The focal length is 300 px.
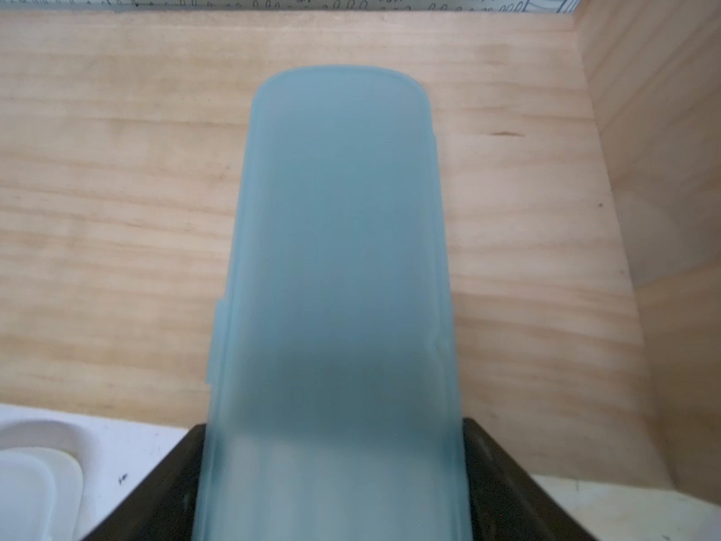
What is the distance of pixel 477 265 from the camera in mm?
125

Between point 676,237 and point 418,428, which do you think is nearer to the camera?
point 418,428

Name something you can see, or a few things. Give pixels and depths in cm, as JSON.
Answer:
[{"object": "light blue case", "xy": [336, 257], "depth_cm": 10.1}]

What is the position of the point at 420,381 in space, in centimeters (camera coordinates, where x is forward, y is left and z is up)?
(9.1, -1.7, -3.0)

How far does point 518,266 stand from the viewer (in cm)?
12.5

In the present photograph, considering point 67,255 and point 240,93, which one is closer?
point 67,255

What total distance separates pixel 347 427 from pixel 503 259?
0.278 ft

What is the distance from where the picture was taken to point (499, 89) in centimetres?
15.2

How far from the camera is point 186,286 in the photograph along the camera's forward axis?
11.6 centimetres

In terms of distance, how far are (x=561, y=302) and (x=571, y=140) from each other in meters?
0.071

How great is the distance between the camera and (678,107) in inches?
4.44

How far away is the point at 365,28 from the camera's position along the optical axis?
162mm

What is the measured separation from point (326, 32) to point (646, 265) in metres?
0.174

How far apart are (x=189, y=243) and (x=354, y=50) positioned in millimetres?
124

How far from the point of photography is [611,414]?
0.365ft

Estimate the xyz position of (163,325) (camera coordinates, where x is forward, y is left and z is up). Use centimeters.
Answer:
(11.1, 7.7, -2.0)

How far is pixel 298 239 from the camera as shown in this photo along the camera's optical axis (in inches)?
4.05

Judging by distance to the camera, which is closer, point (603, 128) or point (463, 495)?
point (463, 495)
